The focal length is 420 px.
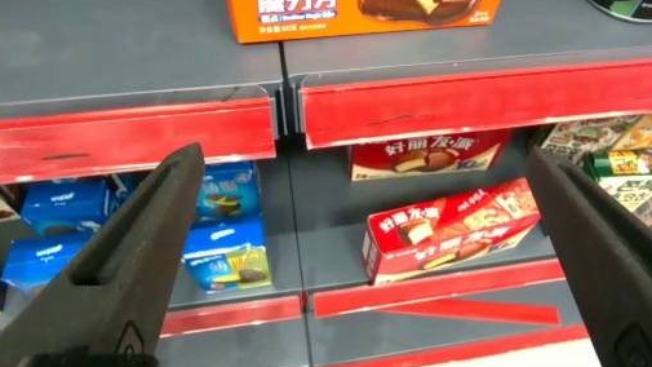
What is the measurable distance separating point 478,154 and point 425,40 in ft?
1.44

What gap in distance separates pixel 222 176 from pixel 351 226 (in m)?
0.22

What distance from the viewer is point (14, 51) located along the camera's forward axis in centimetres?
27.8

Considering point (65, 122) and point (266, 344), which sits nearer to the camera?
point (65, 122)

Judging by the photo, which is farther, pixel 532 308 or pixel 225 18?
pixel 532 308

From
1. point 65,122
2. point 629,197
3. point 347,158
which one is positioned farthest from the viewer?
point 347,158

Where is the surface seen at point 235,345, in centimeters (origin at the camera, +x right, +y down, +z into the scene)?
(-19.3, 34.2, 90.0)

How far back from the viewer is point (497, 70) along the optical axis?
0.29 metres

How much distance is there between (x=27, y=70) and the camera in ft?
0.89

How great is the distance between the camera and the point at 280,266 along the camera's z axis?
0.63 metres

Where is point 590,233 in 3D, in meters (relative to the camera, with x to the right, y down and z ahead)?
(0.058, 0.011, 0.091)

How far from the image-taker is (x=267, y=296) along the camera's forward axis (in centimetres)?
61.1

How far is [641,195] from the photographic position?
56.9 centimetres

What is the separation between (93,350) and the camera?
0.07m

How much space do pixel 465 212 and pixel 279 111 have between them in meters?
0.36

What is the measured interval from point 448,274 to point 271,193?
1.004ft

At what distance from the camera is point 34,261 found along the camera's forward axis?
503mm

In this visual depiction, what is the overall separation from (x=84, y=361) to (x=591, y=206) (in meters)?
0.11

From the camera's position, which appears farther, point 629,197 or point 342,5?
point 629,197

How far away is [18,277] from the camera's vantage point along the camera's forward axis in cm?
49.7

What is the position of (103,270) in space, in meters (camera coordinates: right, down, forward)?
(-0.042, 0.016, 0.080)

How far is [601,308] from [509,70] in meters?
0.24

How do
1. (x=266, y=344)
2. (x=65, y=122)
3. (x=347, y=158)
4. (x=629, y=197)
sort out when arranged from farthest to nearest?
1. (x=266, y=344)
2. (x=347, y=158)
3. (x=629, y=197)
4. (x=65, y=122)
